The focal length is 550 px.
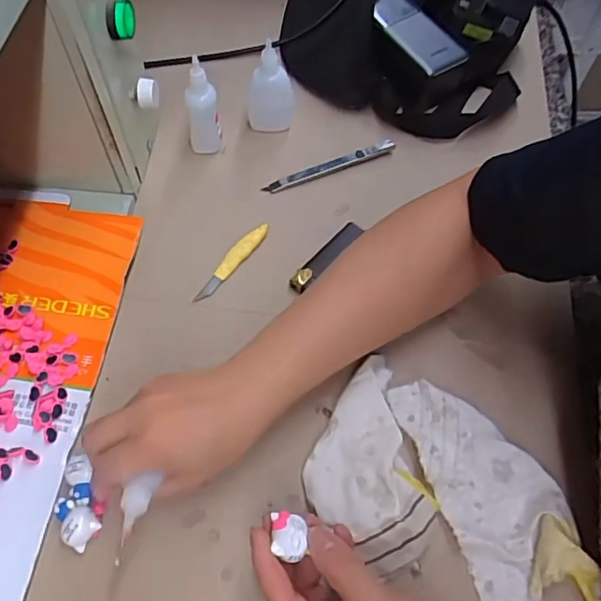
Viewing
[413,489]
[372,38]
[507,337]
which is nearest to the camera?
[413,489]

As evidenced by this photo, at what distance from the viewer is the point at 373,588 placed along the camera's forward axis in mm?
298

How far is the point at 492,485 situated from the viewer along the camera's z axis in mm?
379

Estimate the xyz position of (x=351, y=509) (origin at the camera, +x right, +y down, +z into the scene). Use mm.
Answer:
(33, 137, 369)

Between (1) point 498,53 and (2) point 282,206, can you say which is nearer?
(2) point 282,206

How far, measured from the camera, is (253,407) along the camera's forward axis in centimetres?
34.5

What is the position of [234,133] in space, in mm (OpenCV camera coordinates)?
(-68, -168, 552)

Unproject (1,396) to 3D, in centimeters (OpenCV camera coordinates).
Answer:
(-22.2, 7.2, 39.3)

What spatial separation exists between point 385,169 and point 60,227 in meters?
0.310

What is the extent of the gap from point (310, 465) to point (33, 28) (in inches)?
13.29

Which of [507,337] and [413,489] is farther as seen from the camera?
[507,337]

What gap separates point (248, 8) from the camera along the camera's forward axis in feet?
2.329

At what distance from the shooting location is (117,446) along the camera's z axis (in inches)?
12.91

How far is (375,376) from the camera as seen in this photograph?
1.359ft

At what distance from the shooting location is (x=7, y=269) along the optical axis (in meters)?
0.446

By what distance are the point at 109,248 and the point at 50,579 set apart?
0.252m

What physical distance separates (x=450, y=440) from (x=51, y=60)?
37.7cm

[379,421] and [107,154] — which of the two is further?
[107,154]

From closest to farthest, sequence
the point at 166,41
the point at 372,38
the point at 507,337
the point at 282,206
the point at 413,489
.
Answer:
the point at 413,489 → the point at 507,337 → the point at 282,206 → the point at 372,38 → the point at 166,41

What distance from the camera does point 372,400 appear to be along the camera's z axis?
409 millimetres

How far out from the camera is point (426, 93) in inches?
22.87

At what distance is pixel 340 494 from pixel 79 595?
182 mm

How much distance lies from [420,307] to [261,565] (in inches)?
7.88
